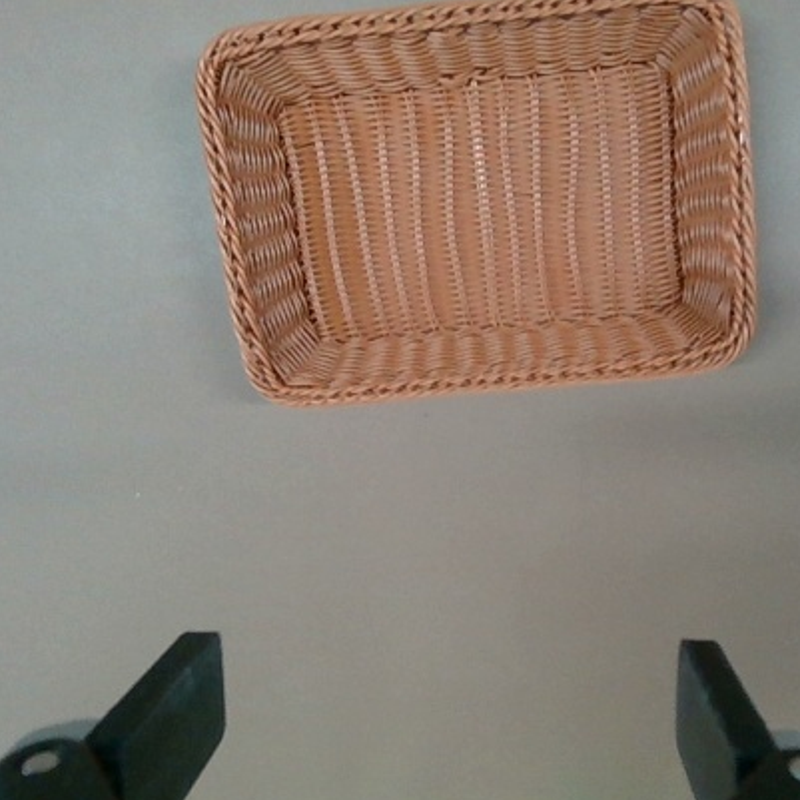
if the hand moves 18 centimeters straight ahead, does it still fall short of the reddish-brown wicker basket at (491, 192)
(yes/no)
yes
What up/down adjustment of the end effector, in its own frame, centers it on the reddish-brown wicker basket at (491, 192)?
up: 16.8 centimeters
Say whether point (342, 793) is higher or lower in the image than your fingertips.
lower
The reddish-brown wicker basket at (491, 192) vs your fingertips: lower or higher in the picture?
higher
